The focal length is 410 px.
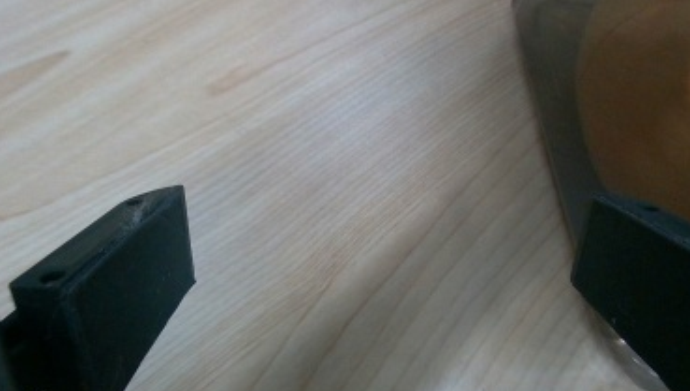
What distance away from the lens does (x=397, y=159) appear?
0.544ft

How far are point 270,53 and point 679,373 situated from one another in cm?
17.1

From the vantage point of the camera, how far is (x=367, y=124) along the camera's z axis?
17.1cm

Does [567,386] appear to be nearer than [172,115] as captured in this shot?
Yes

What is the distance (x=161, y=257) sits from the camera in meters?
0.080

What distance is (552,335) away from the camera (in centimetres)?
14.6

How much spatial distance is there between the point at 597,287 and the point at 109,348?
0.309 feet

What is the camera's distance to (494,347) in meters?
0.142

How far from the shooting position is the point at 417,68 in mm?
184

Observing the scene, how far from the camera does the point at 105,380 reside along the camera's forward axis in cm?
6.5

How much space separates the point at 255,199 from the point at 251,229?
0.039ft

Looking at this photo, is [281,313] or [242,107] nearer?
[281,313]

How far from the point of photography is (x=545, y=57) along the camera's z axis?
194 millimetres

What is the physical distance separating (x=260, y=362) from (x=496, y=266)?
0.091m

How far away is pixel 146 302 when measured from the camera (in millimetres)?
75

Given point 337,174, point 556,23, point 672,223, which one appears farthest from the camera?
point 556,23

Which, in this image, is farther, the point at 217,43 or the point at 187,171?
the point at 217,43

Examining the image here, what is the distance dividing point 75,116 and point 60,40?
4.1cm

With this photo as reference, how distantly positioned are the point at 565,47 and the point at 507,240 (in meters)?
0.108

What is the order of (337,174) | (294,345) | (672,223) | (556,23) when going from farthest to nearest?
(556,23), (337,174), (294,345), (672,223)

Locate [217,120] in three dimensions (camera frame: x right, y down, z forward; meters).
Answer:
(-0.052, -0.031, 0.165)

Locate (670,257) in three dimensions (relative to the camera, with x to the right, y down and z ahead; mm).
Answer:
(56, 11, 69)

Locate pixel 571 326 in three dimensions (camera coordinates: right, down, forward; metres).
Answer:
(0.082, 0.048, 0.148)
